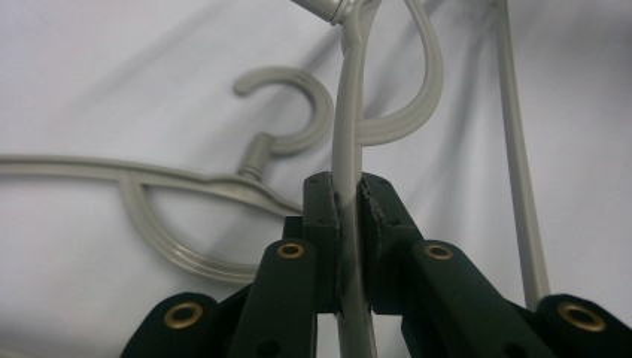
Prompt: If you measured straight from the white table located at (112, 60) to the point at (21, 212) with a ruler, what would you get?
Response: 10.4 centimetres or so.

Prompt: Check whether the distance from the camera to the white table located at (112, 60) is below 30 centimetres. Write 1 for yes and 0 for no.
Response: 1

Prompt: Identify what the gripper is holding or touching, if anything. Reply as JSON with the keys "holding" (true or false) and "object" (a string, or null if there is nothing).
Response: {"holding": true, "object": "grey plastic hanger"}

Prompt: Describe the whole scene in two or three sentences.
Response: A dark gripper with brass-coloured rings at its joints reaches in from the bottom of the view, its two fingers closed around part of a light grey plastic hanger. Another grey hanger with a curved hook lies to the left, and a thin grey bar runs down the right side. Everything is set against a plain white surface.

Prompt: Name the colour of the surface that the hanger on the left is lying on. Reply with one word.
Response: White

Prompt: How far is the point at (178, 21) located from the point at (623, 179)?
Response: The distance is about 31.1 centimetres.

